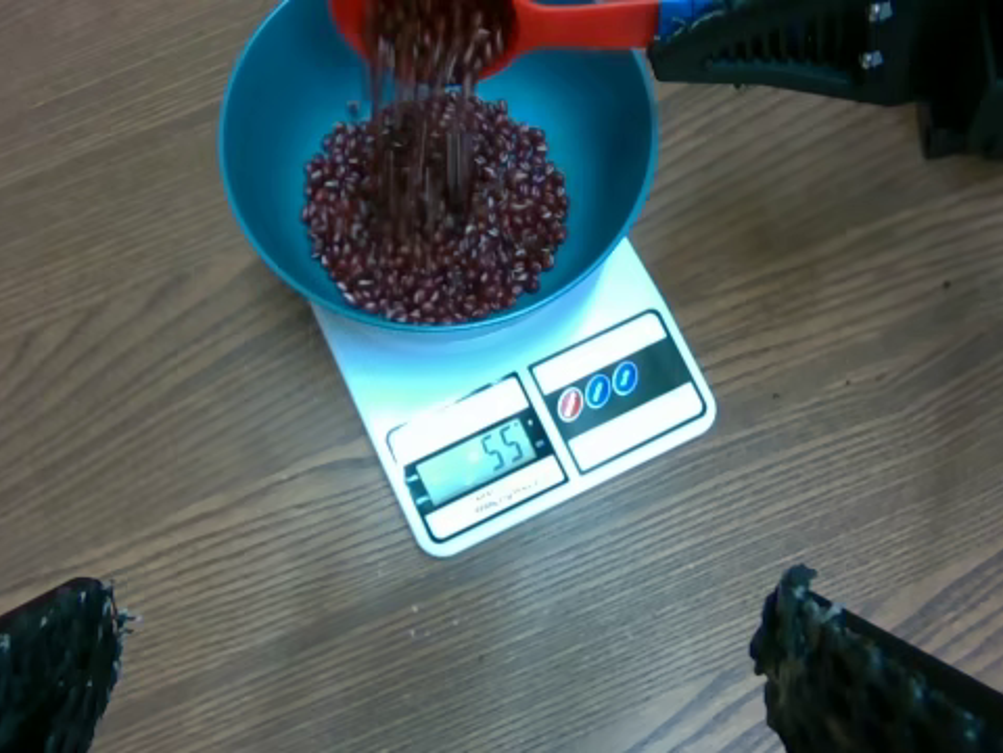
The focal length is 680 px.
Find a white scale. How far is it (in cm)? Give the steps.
Location: (517, 411)
Opposite edges: (371, 437), (666, 303)
Size in the image = √((666 - 371)² + (437 - 303)²) = 324 px
Real size ≈ 15.3 cm
Distance = focal length · real size / size in the image = 680 · 15.3 / 324 = 32.1 cm
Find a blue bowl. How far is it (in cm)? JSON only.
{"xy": [577, 93], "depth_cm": 30.4}
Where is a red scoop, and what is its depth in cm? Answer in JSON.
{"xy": [600, 34], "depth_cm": 21.9}
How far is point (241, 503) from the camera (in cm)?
32.7
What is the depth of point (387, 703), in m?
0.304
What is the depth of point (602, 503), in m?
0.322
